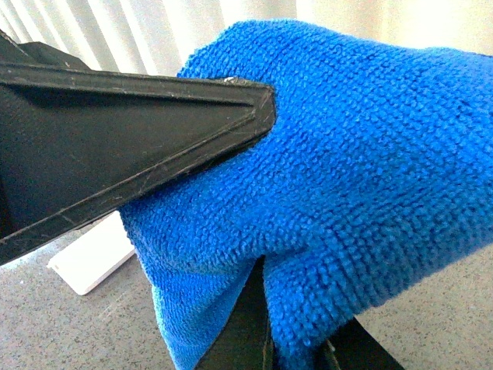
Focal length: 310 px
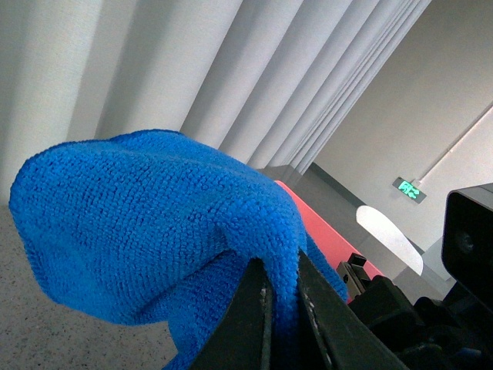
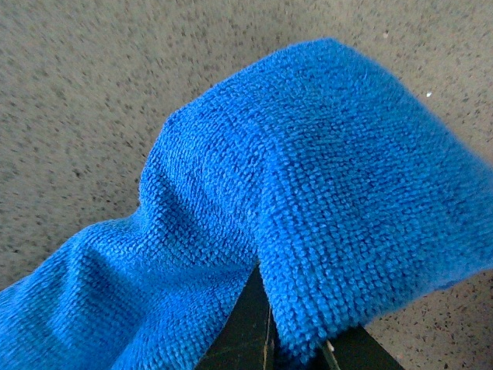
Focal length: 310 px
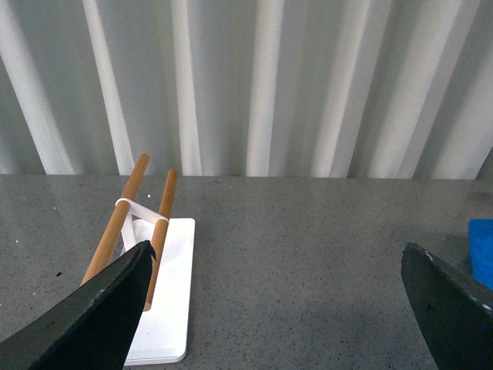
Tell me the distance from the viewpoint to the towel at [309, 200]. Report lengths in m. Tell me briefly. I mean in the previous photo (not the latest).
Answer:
Estimated at 0.071 m.
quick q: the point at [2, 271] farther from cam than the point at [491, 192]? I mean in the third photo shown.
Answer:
yes
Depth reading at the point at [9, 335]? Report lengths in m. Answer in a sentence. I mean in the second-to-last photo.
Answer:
It's 0.104 m away.
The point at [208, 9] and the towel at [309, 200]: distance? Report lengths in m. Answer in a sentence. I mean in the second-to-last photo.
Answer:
My estimate is 0.172 m.
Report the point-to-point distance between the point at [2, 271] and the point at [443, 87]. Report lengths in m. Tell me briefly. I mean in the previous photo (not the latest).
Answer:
About 0.289 m apart.
